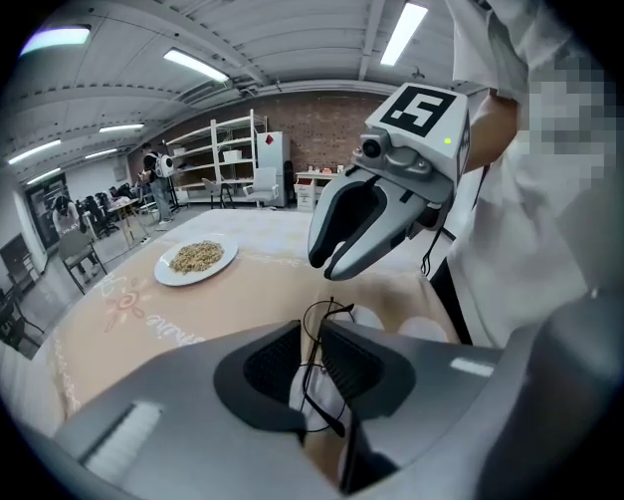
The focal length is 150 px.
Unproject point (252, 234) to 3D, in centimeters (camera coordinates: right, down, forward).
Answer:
(-13.4, -3.4, 31.9)

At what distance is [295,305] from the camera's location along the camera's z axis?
0.169 m

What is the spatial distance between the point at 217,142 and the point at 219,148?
0.244 metres

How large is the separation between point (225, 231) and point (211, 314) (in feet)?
0.773

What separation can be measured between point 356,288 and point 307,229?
0.197 metres

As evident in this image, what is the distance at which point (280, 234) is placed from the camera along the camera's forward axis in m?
0.323

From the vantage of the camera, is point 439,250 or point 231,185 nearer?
point 439,250

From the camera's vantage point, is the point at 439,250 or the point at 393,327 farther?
the point at 439,250

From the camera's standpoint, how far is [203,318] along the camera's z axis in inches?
5.52

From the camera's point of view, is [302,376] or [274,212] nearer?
[302,376]

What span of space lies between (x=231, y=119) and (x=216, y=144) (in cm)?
87.1

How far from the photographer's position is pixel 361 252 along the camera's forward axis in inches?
4.41

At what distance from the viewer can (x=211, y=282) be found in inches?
7.41

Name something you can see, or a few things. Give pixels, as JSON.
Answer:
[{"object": "thin wire-framed glasses", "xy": [317, 367]}]

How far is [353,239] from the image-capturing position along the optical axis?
119mm

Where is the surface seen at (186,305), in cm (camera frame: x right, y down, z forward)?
(-15.8, 7.1, 15.0)

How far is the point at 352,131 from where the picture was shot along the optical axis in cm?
264.0

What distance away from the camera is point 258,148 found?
8.356ft
